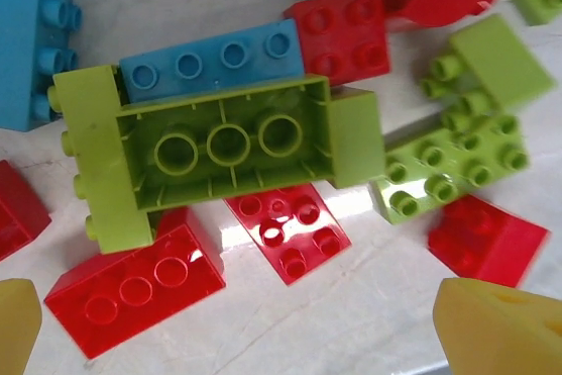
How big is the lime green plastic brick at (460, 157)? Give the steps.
Real size ≈ 6.4 cm
Edges: (373, 193), (519, 134)
Size in pixels = √((519 − 373)² + (193 − 134)²) = 157 px
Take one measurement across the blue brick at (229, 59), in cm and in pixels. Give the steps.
Real size ≈ 6.3 cm
Edges: (123, 78), (299, 47)
Size in pixels = √((299 − 123)² + (78 − 47)²) = 179 px
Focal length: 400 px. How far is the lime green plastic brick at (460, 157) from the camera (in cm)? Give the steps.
Distance from the camera = focal length × real size ÷ size in pixels = 400 × 6.4 ÷ 157 = 16.3 cm
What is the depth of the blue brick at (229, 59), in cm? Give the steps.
Distance from the camera = focal length × real size ÷ size in pixels = 400 × 6.3 ÷ 179 = 14.1 cm
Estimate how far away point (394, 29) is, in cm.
15.1
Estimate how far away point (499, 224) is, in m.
0.149
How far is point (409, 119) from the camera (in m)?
0.168
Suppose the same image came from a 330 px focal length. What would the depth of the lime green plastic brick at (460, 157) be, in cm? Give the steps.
Distance from the camera = focal length × real size ÷ size in pixels = 330 × 6.4 ÷ 157 = 13.5 cm
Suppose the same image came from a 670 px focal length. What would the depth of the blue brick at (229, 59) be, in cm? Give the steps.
Distance from the camera = focal length × real size ÷ size in pixels = 670 × 6.3 ÷ 179 = 23.6 cm
